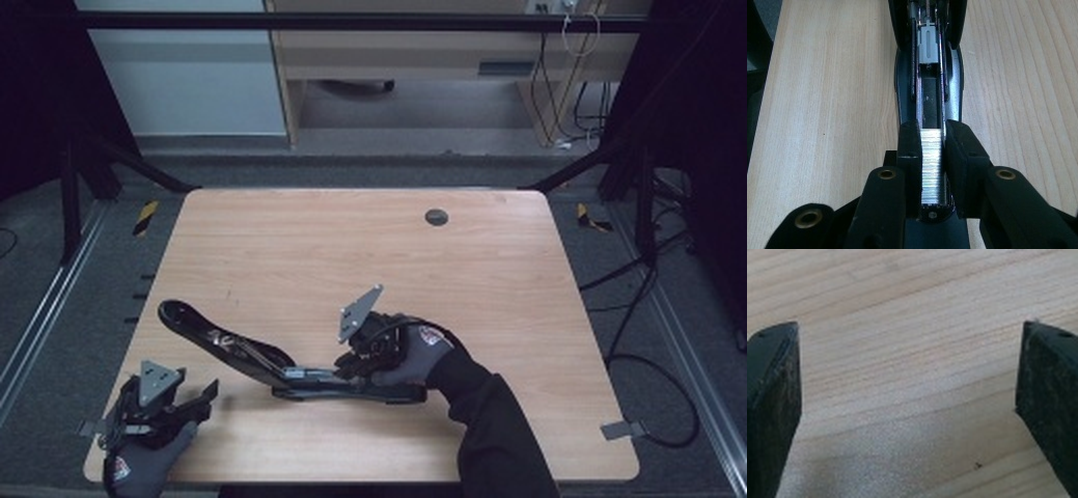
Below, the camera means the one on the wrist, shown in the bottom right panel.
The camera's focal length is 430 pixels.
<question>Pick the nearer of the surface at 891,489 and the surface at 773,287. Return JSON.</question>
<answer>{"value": "surface at 891,489"}</answer>
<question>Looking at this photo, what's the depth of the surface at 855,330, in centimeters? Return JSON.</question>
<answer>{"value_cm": 15.0}</answer>
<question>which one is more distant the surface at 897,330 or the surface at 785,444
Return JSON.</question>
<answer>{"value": "surface at 897,330"}</answer>
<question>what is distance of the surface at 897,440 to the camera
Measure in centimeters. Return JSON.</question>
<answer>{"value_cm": 13.1}</answer>
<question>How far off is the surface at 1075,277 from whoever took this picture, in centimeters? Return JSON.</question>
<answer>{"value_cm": 16.6}</answer>
